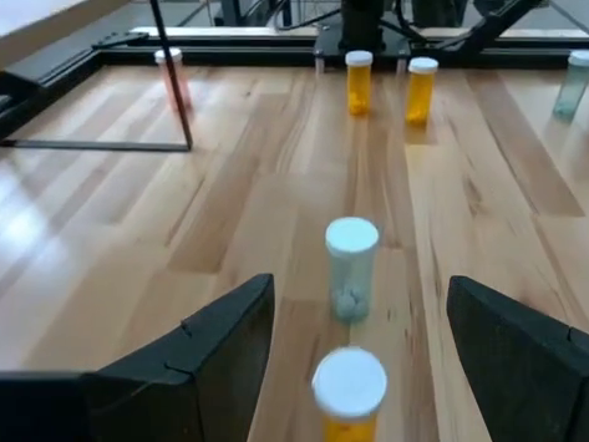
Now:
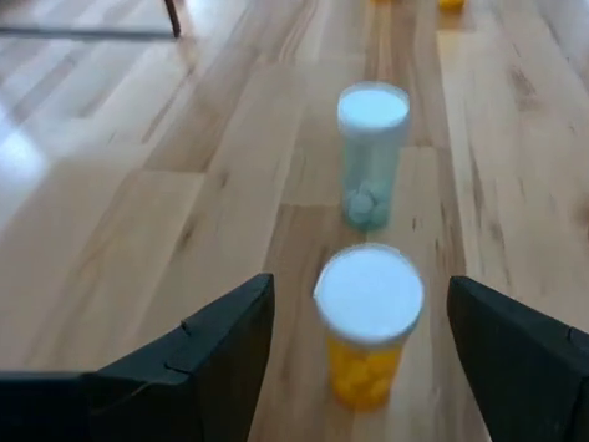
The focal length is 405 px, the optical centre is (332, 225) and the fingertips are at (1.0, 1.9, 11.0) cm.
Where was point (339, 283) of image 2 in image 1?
[330, 377]
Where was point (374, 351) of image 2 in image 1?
[355, 423]
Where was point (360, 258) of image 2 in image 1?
[345, 357]
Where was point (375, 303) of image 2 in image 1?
[355, 391]
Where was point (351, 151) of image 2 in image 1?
[337, 263]
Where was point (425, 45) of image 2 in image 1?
[395, 157]
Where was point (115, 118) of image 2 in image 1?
[140, 224]
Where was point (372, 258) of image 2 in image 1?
[353, 357]
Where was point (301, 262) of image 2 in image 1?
[299, 350]
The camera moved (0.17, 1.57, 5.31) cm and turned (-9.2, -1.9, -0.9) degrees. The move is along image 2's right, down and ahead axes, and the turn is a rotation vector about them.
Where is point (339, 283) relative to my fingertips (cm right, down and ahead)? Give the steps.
Match in image 1: (330, 377)
Lens distortion: small, but there's too little parallax to triangulate reliably
Depth ≈ 10.3 cm
Right of the camera = (x - centre x) × depth / focal length = (339 - 332) × 10.3 / 405 = 0.2 cm
Down from the camera = (y - centre y) × depth / focal length = (283 - 225) × 10.3 / 405 = 1.5 cm
Offset = (right, down, depth) - fingertips = (0.2, 1.5, 10.3) - (1.0, 1.9, 11.0) = (-0.8, -0.4, -0.7) cm
Would closing now pinch that exact spot? yes
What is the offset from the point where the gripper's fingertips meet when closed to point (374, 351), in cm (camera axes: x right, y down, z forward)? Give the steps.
Match in image 1: (355, 423)
Lens distortion: small
Without the rotation = (355, 423) rotated by (9.2, 1.9, 0.9) degrees = (364, 348)
Parallax in x = 364 - 374 = -10 px
Pixels from centre = 364 - 332 = 32 px
Depth = (focal length × move right - pixels from centre × move ahead) / parallax = (405 × 0.17 - 32 × 5.31) / (-10) = (68.85 - 169.92) / (-10) = -101.07 / (-10) = 10.1 cm
Right of the camera = (x - centre x) × depth / focal length = (374 - 332) × 10.1 / 405 = 1.0 cm
Down from the camera = (y - centre y) × depth / focal length = (351 - 225) × 10.1 / 405 = 3.1 cm
Offset = (right, down, depth) - fingertips = (1.0, 3.1, 10.1) - (1.0, 1.9, 11.0) = (0.0, 1.2, -0.9) cm
Would closing now pinch that exact spot? yes
